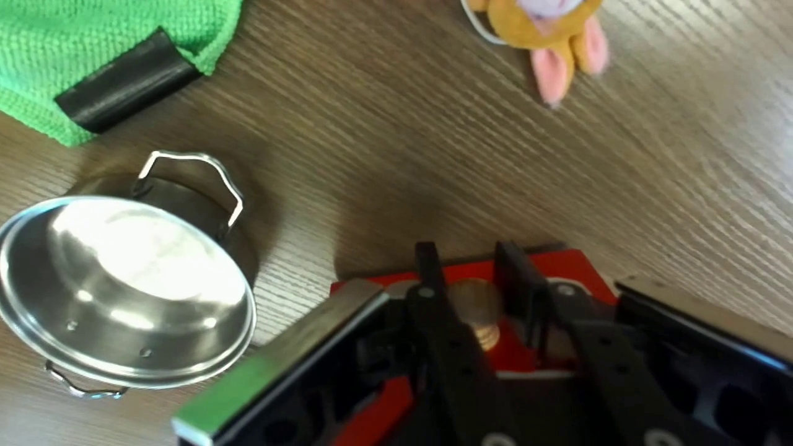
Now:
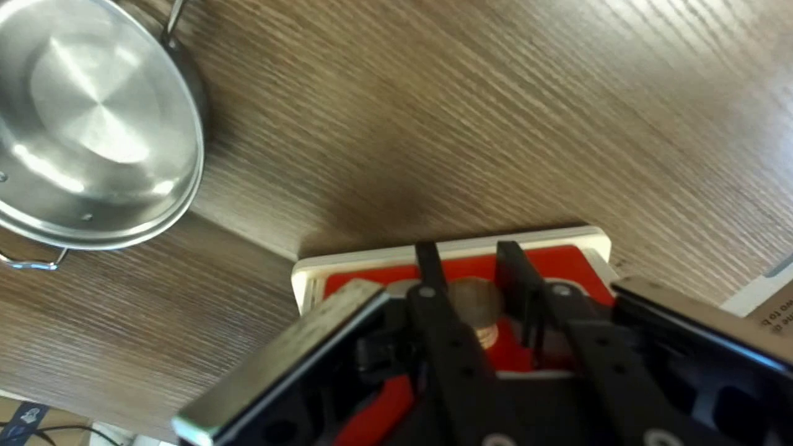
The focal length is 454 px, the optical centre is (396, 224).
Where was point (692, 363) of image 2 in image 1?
on the gripper
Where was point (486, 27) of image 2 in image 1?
[498, 192]
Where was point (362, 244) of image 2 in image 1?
hidden
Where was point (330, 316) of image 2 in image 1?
on the gripper
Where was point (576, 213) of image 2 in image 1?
hidden
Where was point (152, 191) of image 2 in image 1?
[201, 323]
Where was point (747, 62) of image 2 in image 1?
[731, 210]
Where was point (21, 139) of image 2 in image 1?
[87, 289]
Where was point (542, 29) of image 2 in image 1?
[548, 192]
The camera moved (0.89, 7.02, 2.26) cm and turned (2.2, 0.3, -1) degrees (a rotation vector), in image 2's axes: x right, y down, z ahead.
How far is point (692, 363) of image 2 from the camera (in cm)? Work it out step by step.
Same point in image 1: it moves with the camera, so can't triangulate
Estimated depth ~ 11.1 cm
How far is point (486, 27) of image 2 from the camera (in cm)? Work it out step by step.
Same point in image 1: (498, 192)
Lens distortion: small
Corrected for the turn = (498, 192) rotated by (-2.2, -0.3, 1) degrees = (496, 211)
Shift in y = 211 - 27 = 184 px
Pixels from centre = 211 - 224 = -13 px
Depth = (focal length * move down - pixels from centre * move ahead) / shift = (454 * 7.02 - (-13) * 2.26) / 184 = (3187.08 - (-29.38)) / 184 = 3216.46 / 184 = 17.5 cm
